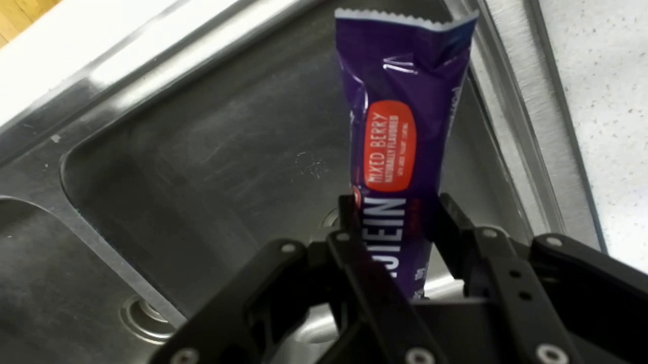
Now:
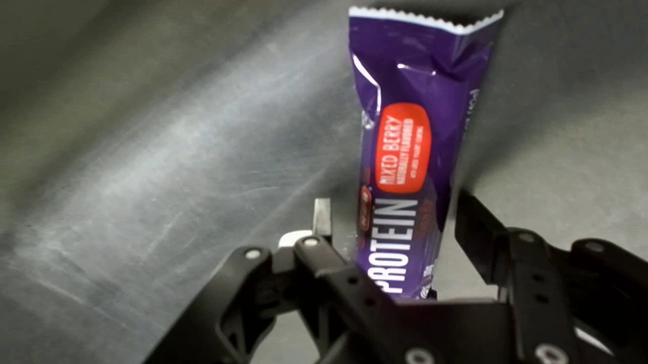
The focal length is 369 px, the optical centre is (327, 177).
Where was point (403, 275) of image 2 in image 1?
hidden
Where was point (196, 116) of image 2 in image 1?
[239, 99]
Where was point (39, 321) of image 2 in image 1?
[154, 188]
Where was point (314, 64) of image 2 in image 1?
[287, 82]
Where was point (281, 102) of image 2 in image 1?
[274, 96]
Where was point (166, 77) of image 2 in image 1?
[230, 83]
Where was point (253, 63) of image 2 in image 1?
[265, 80]
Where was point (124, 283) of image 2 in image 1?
[190, 177]
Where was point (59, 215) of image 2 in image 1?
[169, 140]
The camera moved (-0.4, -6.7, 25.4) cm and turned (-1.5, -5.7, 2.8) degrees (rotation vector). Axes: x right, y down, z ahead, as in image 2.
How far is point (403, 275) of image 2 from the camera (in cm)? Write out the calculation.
Same point in image 1: hidden, so can't triangulate
Estimated depth ≈ 17.1 cm
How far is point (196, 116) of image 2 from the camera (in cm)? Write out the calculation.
Same point in image 1: (239, 99)
Lens distortion: small
Without the rotation = (239, 99) rotated by (1.5, 5.7, -2.8) degrees = (273, 94)
Shift in x = 273 − 196 = 77 px
Pixels from centre = 273 − 327 = -54 px
Depth = (focal length × move right − pixels from centre × move ahead) / shift = (369 × (-0.4) − (-54) × 25.4) / 77 = (-147.6 − (-1371.6)) / 77 = 1224 / 77 = 15.9 cm
